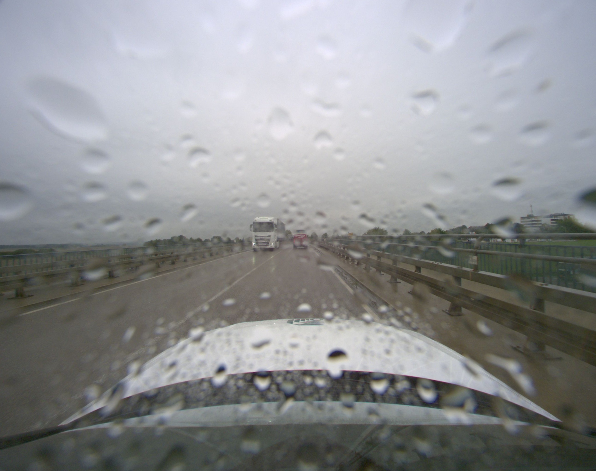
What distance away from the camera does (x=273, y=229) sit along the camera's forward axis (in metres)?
25.0

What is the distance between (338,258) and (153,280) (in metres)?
9.39

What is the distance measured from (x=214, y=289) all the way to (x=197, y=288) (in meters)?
0.65

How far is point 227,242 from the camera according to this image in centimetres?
2397

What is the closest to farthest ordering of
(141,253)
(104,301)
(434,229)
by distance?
(104,301) < (141,253) < (434,229)

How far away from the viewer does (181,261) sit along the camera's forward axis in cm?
1363

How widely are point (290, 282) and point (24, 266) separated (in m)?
6.90

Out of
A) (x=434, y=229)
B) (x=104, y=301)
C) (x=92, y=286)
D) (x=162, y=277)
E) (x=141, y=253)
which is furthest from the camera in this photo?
(x=434, y=229)

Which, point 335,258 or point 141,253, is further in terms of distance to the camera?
point 335,258

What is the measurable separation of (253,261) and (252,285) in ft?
22.0

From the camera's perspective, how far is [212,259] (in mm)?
15566

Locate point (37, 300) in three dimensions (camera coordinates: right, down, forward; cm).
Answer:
(-643, 158, 541)

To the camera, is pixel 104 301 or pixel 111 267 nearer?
pixel 104 301

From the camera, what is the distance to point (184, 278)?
323 inches

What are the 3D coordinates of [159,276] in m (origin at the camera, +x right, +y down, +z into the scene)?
(-5.67, 1.66, 8.88)

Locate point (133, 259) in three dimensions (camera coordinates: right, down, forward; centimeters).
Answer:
(-803, 121, 1060)

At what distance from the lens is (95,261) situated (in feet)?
25.2

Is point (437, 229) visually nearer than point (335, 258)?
No

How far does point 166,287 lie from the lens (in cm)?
676

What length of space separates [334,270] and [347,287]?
349 cm

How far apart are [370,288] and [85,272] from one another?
8846mm

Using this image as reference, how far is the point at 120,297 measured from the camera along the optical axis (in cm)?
559

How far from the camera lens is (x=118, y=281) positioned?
761cm
